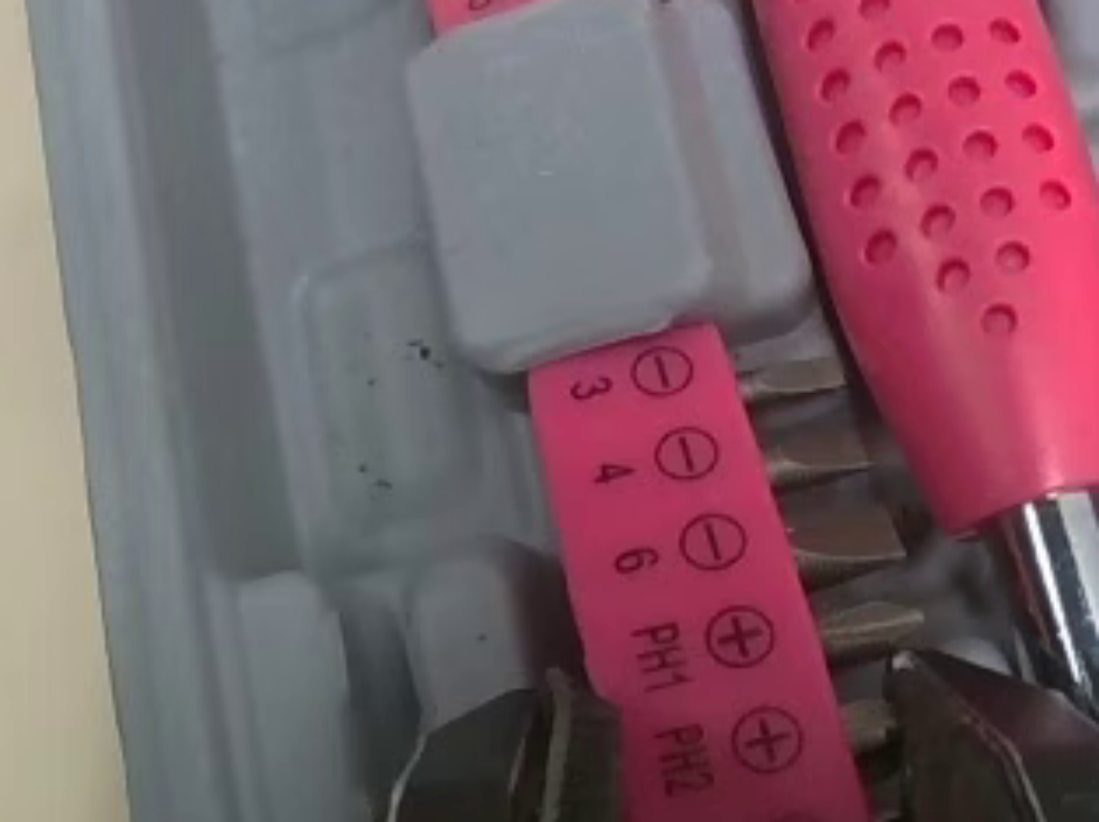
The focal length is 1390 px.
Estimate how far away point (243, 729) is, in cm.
11.2
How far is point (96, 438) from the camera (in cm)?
11.4
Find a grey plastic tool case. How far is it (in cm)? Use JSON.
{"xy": [330, 564], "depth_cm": 12.2}
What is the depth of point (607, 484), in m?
0.107
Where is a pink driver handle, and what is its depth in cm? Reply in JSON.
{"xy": [950, 190], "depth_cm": 10.4}
